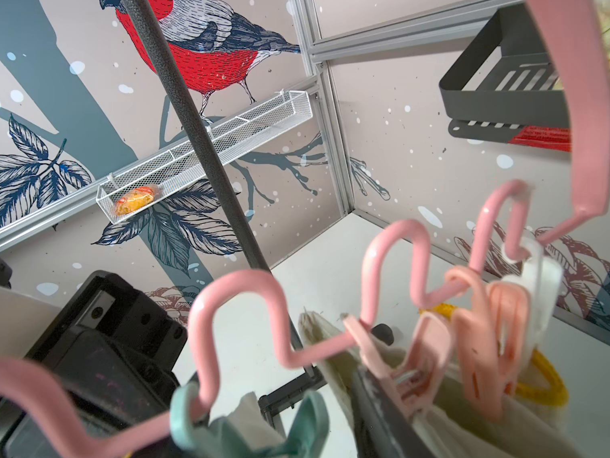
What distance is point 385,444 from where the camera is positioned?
6.4 cm

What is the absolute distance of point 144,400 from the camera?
0.363 feet

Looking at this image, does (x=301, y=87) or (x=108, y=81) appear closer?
(x=108, y=81)

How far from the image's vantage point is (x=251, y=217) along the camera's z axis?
28.81 inches

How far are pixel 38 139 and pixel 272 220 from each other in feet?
1.711

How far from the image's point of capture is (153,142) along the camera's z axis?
1.780 ft

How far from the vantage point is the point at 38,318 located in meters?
0.115

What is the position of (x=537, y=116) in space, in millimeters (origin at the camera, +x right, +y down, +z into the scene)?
(198, -90, 252)

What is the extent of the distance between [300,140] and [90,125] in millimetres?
473

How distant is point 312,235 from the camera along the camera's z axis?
2.855ft

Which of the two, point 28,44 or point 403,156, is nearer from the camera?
point 28,44

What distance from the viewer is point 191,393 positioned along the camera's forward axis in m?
0.078

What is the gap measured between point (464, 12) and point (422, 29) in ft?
0.214

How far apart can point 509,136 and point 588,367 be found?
344mm

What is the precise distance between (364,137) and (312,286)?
1.214ft

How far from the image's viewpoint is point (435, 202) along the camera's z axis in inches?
24.61

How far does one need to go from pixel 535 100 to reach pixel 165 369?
34.1 cm

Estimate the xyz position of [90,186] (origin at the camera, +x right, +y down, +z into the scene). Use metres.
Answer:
(-0.428, -0.080, 0.499)

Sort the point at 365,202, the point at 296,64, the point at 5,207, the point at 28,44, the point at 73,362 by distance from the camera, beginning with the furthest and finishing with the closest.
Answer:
the point at 365,202 → the point at 296,64 → the point at 5,207 → the point at 28,44 → the point at 73,362

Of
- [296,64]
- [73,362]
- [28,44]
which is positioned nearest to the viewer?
[73,362]

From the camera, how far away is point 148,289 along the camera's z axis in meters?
0.644

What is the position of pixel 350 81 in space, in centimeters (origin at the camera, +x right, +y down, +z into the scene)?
(10.3, -31.9, 63.7)

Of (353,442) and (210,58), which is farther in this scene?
(210,58)
